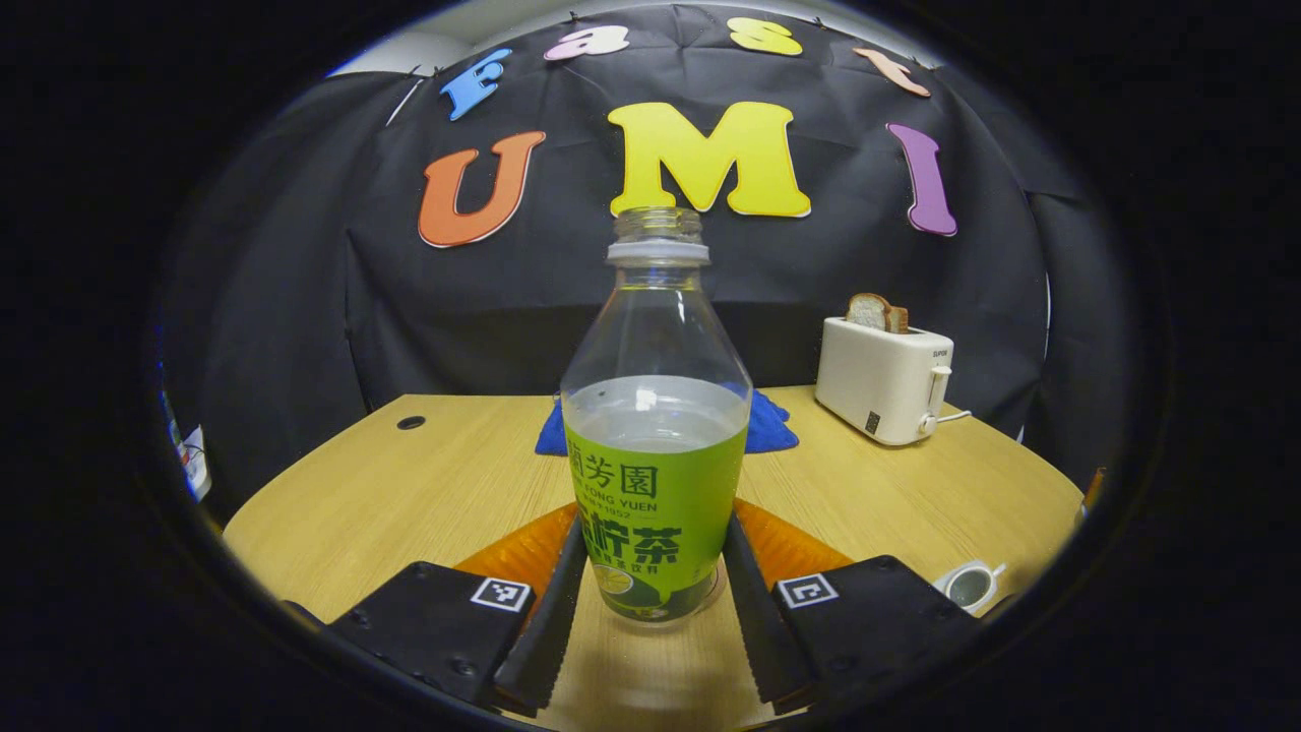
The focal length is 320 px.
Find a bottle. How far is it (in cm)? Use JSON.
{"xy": [657, 389], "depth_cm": 8.3}
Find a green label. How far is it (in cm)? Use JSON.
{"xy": [653, 494], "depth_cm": 8.2}
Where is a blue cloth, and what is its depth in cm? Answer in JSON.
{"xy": [769, 435], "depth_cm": 36.4}
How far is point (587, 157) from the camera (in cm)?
43.7
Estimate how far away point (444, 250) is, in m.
0.475
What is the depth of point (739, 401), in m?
0.090
